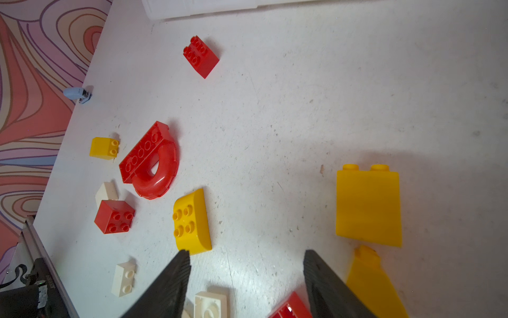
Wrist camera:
distance from fingertips to the yellow brick near [191, 232]? A rough figure will do. Tell me briefly. It's 4 inches.
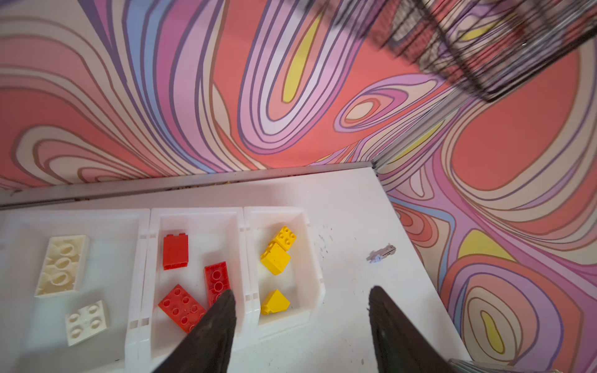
distance from fingertips to the yellow brick near [284, 237]? A rough figure will do. Tell me briefly. It's 12 inches.
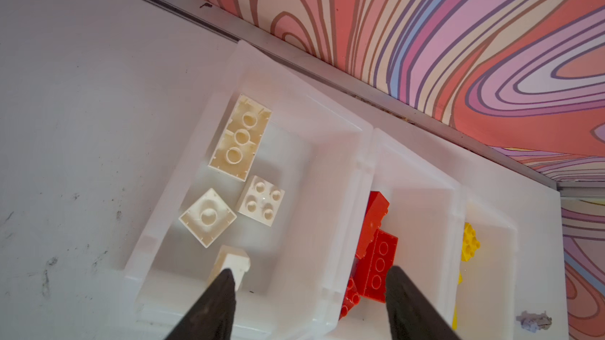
distance from fingertips to the small white brick near [261, 198]? A rough figure will do. Tell me briefly. It's 5 inches.
